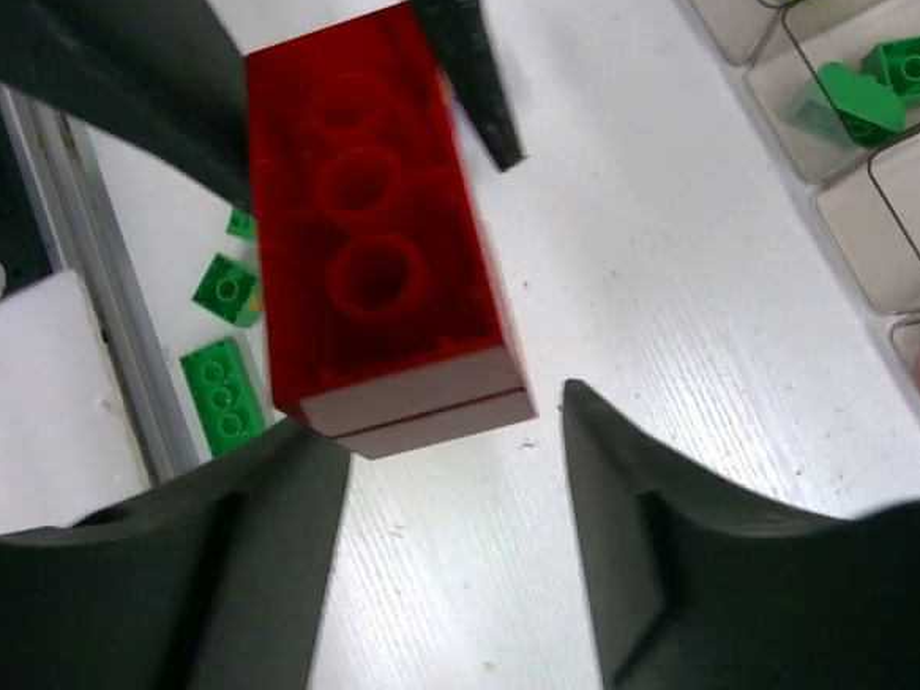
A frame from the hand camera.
Give me the side offset to the red lego near (393, 351), measured from the fingertips.

0.8 centimeters to the left

Depth to the red lego near (393, 351), please.
[A] 5.9 centimeters
[B] 9.2 centimeters

[B] 9.2 centimeters

